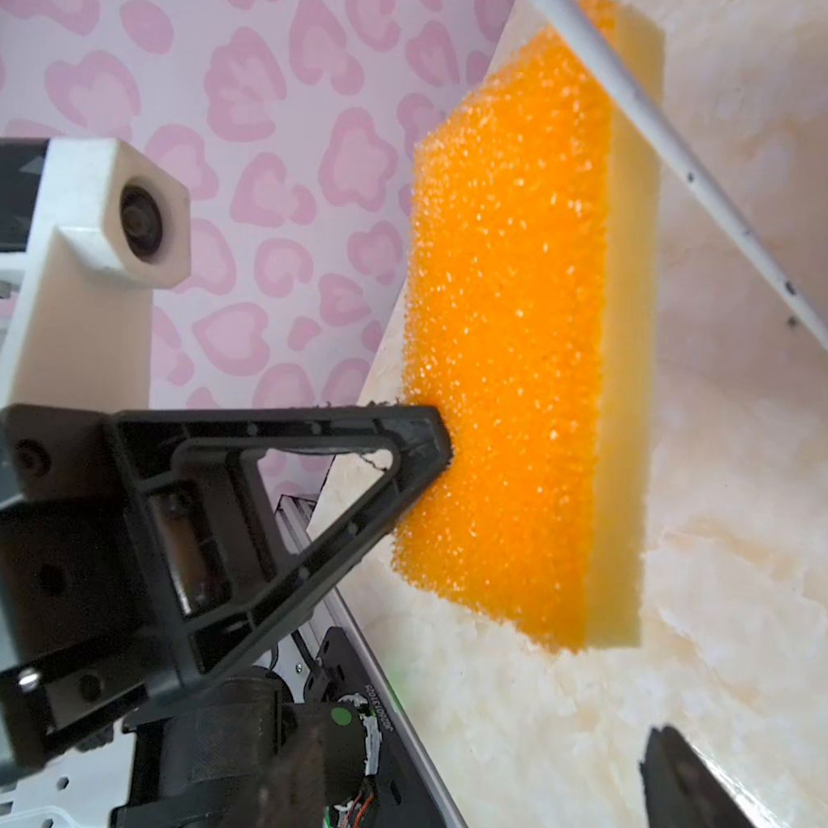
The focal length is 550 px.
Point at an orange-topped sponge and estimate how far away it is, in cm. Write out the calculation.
Pixel: (536, 174)
Opposite edges: (516, 625), (542, 33)
Apparent size = √((542 - 516)² + (625 - 33)²) = 593 px
Real size ≈ 11.4 cm
Distance = focal length · real size / apparent size = 550 · 11.4 / 593 = 10.6 cm
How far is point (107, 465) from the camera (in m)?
0.128
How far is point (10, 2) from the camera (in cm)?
40.2
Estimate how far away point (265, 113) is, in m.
0.511
